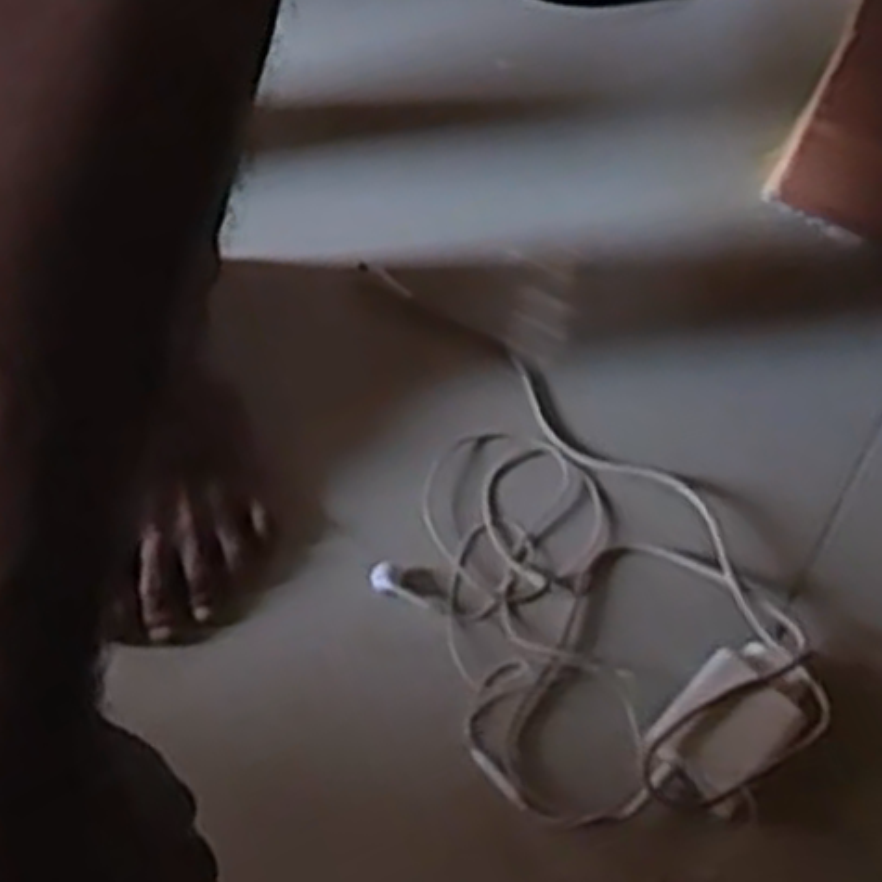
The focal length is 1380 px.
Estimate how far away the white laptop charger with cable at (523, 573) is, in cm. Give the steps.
Edges: (356, 264), (725, 818)
Physical size ≈ 35.6 cm
Size in the image = sqrt((725 - 356)^2 + (818 - 264)^2) = 666 px
Depth = focal length * physical size / size in the image = 1380 * 35.6 / 666 = 73.8 cm
